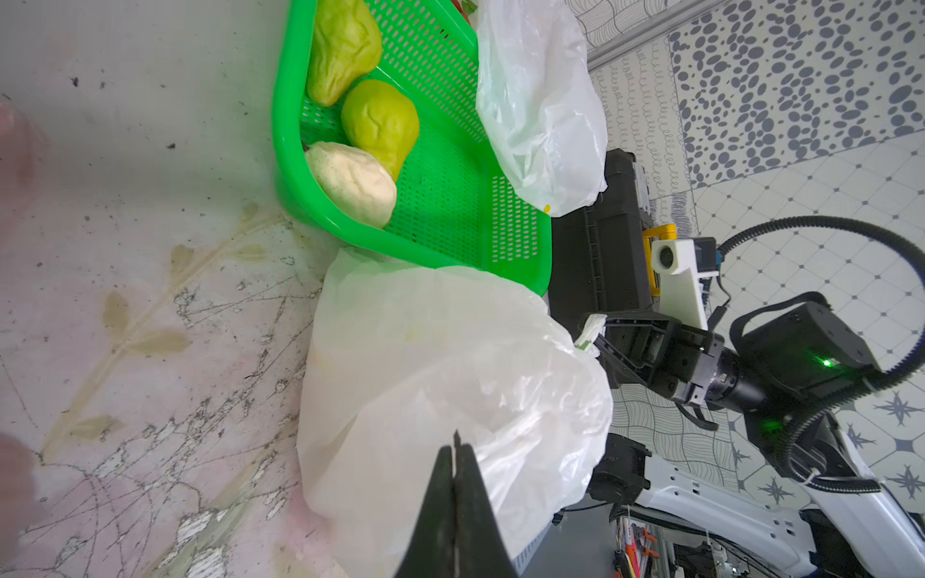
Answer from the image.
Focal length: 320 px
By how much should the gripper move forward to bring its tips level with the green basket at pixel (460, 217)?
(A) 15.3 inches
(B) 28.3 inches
(A) 15.3 inches
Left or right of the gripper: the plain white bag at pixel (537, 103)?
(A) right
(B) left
(A) right
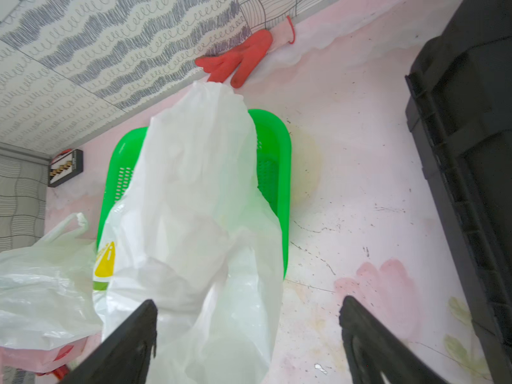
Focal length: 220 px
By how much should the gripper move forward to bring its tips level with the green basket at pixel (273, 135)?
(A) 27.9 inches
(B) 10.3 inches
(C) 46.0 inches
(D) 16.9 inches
(B) 10.3 inches
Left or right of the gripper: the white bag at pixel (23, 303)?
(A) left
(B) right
(A) left
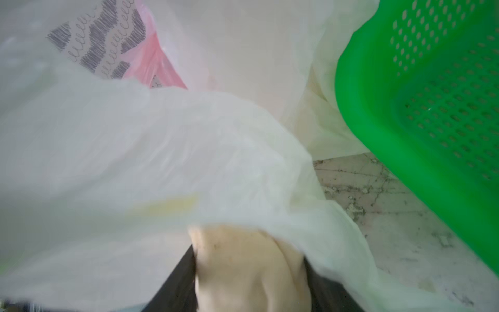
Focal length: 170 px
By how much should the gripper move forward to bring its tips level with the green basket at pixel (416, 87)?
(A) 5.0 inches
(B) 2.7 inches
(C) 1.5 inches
(A) 5.0 inches
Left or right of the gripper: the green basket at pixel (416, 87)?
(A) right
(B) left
(A) right
